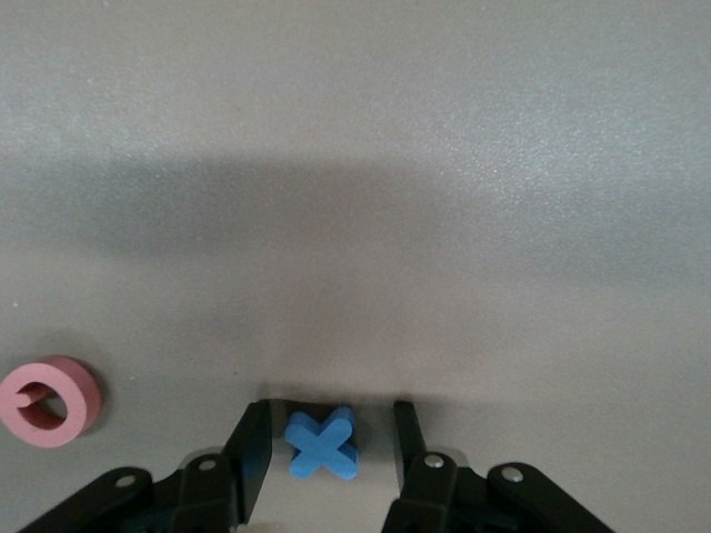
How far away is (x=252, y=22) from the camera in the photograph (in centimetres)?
13.1

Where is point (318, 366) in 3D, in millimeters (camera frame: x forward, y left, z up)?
(152, 14, -35)

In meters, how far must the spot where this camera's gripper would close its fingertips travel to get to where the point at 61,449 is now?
0.10

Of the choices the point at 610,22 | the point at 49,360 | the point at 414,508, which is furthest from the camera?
the point at 49,360

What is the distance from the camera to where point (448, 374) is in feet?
0.49

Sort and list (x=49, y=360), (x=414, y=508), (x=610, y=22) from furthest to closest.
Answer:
(x=49, y=360), (x=610, y=22), (x=414, y=508)

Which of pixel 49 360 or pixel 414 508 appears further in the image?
pixel 49 360

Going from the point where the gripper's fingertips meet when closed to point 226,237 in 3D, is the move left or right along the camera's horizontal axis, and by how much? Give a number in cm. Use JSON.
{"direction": "left", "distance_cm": 3.4}

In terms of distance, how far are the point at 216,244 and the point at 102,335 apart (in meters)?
0.06

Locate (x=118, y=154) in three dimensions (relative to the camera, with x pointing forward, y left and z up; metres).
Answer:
(0.141, 0.079, 0.038)

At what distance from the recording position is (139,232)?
146 millimetres

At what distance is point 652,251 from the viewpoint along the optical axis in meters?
0.14

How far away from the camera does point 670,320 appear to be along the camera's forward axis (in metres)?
0.14

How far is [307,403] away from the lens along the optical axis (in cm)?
15.5

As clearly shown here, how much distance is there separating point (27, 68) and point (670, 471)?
0.851 feet

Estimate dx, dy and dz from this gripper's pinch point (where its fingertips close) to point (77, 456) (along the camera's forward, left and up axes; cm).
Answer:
(0.1, 9.8, -1.3)

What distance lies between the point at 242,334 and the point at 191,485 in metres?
0.06

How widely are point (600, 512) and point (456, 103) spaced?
15.6 centimetres

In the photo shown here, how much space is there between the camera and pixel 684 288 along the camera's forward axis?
141 millimetres

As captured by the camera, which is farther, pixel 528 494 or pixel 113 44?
pixel 113 44

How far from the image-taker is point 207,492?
102mm

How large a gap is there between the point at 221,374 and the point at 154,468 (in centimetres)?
4.9

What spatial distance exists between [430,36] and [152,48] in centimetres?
8.7

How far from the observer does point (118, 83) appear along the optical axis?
137 mm

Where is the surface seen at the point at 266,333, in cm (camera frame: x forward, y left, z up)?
(15.1, 3.2, -2.3)

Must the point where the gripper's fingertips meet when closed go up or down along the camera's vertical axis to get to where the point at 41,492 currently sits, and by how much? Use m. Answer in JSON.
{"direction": "down", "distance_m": 0.029}

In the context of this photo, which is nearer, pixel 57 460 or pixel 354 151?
pixel 354 151
